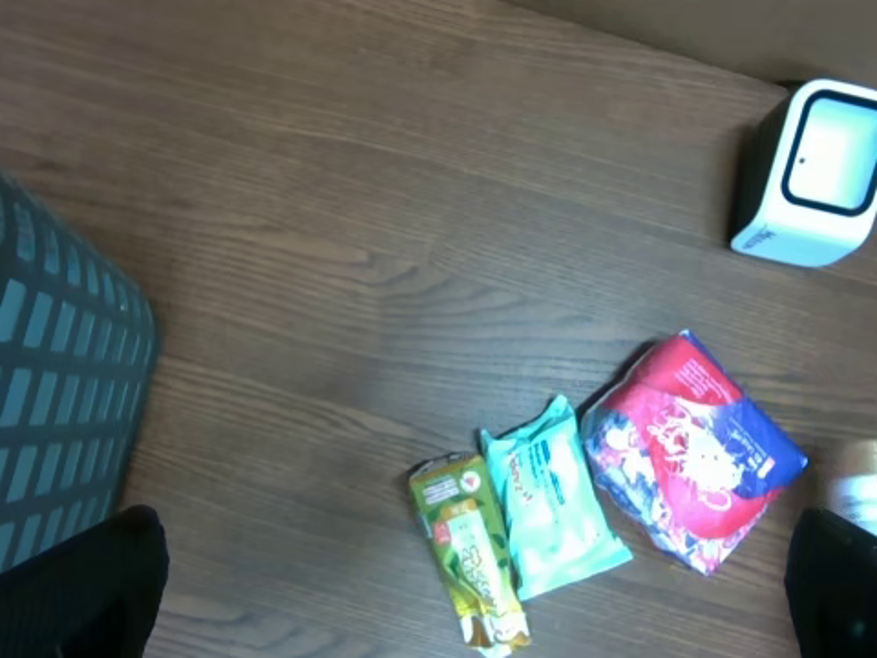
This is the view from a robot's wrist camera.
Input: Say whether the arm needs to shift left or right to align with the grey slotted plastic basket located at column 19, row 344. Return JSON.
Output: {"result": "left"}
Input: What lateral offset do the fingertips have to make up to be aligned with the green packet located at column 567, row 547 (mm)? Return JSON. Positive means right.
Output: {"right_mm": 73}
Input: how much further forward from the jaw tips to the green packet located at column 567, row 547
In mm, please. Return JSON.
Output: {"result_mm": 248}
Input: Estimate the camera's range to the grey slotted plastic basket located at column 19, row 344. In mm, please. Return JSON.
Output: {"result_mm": 254}
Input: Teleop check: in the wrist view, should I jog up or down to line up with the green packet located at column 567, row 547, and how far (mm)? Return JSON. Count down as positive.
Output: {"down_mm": 259}
